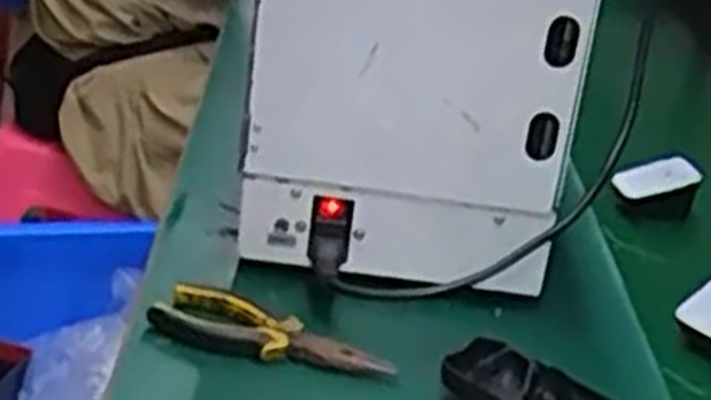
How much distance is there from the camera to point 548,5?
2.409 ft

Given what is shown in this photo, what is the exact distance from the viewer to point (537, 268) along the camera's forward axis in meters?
0.821

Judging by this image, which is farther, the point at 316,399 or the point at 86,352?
the point at 86,352

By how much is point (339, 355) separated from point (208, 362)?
80mm

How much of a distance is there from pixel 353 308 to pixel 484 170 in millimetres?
127

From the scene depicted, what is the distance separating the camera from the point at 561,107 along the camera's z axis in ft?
2.542

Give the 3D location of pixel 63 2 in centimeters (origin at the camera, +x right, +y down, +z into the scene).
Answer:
(-37.8, -25.6, 155.7)

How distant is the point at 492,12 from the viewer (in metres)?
0.740

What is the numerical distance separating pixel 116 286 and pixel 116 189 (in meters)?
0.482

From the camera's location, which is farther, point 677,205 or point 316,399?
point 677,205

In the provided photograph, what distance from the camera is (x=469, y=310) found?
32.52 inches

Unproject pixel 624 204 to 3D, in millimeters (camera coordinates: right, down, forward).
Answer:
(236, 4, 1037)

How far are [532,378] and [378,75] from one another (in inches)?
8.50

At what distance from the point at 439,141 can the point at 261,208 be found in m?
0.132

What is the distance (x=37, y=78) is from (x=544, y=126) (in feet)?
3.976

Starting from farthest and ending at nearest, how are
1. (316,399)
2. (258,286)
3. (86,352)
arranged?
(86,352)
(258,286)
(316,399)

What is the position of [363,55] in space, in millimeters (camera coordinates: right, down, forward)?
(5, -92, 764)

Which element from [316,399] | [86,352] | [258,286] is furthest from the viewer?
[86,352]

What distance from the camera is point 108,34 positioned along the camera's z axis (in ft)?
5.023

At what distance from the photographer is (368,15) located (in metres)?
0.749

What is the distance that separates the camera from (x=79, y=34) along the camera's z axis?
1547 millimetres

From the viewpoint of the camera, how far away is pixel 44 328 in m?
1.050
